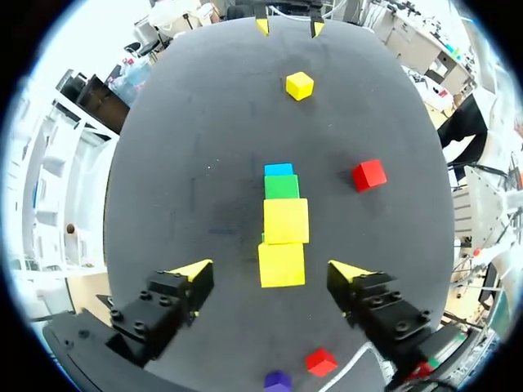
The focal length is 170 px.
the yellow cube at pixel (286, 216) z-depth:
11.8 centimeters.
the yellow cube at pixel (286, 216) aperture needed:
3.0 centimeters.
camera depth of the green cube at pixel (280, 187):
15.1 centimeters.
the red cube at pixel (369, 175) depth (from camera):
17.9 centimeters.
